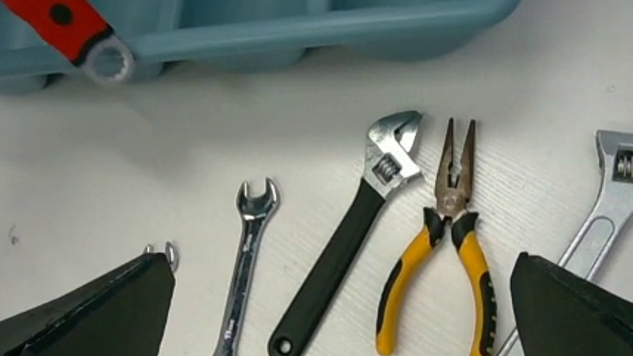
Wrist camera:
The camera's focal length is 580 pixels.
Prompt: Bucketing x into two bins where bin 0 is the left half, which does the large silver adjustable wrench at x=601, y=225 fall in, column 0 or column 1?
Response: column 1

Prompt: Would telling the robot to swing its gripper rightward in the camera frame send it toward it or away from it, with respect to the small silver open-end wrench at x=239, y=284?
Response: away from it

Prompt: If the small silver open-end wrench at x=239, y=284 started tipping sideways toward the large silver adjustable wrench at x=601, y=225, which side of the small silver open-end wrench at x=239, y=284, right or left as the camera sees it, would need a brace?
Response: right

